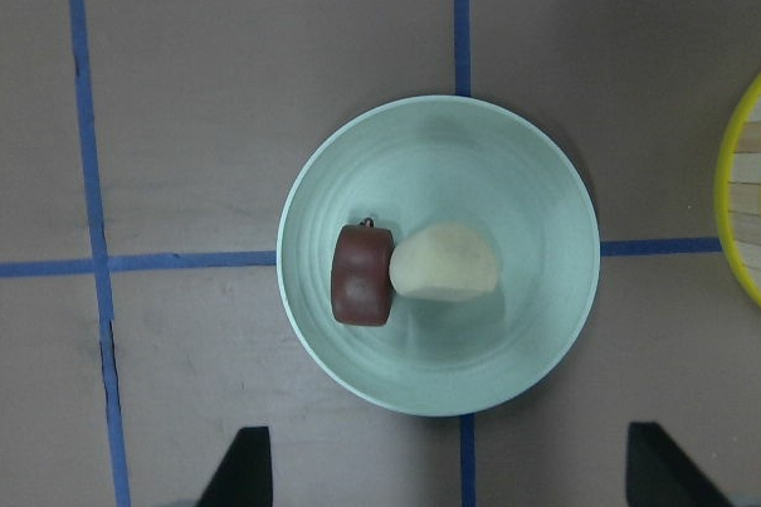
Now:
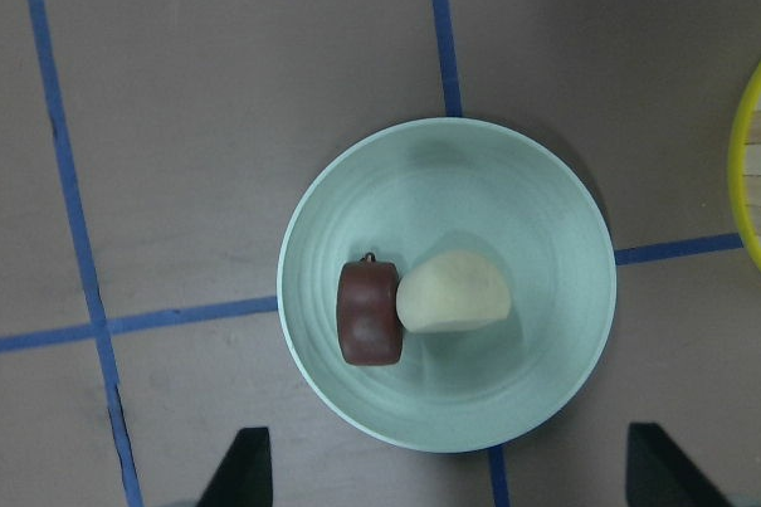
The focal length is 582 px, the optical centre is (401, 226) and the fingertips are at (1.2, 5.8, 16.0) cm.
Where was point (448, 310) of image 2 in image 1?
[438, 277]
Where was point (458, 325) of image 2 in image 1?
[446, 293]
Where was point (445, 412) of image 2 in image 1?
[425, 378]
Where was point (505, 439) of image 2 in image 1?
[478, 409]
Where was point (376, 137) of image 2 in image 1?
[387, 108]
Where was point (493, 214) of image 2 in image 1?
[490, 194]
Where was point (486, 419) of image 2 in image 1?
[463, 388]
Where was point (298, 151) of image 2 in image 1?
[311, 114]
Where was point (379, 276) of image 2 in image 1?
[375, 240]
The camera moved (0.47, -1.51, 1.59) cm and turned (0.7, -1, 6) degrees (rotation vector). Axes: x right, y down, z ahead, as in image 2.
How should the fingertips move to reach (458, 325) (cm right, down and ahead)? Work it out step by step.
In image 1: (446, 293)
Lens distortion: small
Without the rotation = (446, 293) rotated by (-0.7, 1, -6) degrees = (463, 295)
Shift in y = 295 - 325 = -30 px
Pixels from centre = 295 - 226 = 69 px
Depth = (focal length · move down - pixels from centre · move ahead) / shift = (582 · (-1.51) - 69 · 1.59) / (-30) = (-878.82 - 109.71) / (-30) = -988.53 / (-30) = 33.0 cm
Right of the camera = (x - centre x) · depth / focal length = (458 - 401) · 33.0 / 582 = 3.2 cm
Down from the camera = (y - centre y) · depth / focal length = (325 - 226) · 33.0 / 582 = 5.6 cm
From the fingertips = (right, down, depth) - fingertips = (3.2, 5.6, 33.0) - (1.2, 5.8, 16.0) = (2.0, -0.2, 17.0) cm
Between the fingers? no
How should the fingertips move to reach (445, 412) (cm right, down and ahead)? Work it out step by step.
In image 1: (425, 378)
Lens distortion: small
Without the rotation = (425, 378) rotated by (-0.7, 1, -6) degrees = (451, 382)
Shift in y = 382 - 412 = -30 px
Pixels from centre = 382 - 226 = 156 px
Depth = (focal length · move down - pixels from centre · move ahead) / shift = (582 · (-1.51) - 156 · 1.59) / (-30) = (-878.82 - 248.04) / (-30) = -1126.86 / (-30) = 37.6 cm
Right of the camera = (x - centre x) · depth / focal length = (445 - 401) · 37.6 / 582 = 2.8 cm
Down from the camera = (y - centre y) · depth / focal length = (412 - 226) · 37.6 / 582 = 12.0 cm
From the fingertips = (right, down, depth) - fingertips = (2.8, 12.0, 37.6) - (1.2, 5.8, 16.0) = (1.6, 6.2, 21.6) cm
Between the fingers? no
